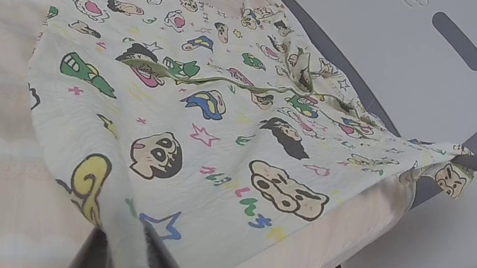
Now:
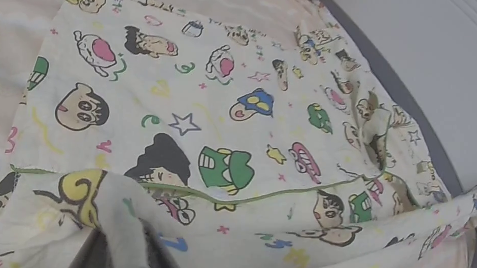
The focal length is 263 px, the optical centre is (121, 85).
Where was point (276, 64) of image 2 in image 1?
[218, 25]
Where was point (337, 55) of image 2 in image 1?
[275, 24]
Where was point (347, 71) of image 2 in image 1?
[282, 36]
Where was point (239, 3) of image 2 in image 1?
out of view
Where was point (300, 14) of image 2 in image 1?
out of view
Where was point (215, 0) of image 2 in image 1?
out of view
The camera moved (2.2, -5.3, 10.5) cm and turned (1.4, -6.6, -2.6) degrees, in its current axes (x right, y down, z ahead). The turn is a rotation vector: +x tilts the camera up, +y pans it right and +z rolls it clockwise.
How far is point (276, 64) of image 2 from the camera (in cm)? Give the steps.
In image 1: (218, 25)
Lens distortion: too large to triangulate
Depth: about 31.8 cm
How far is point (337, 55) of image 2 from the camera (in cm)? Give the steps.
In image 1: (275, 24)
Lens distortion: too large to triangulate
Depth: about 39.8 cm
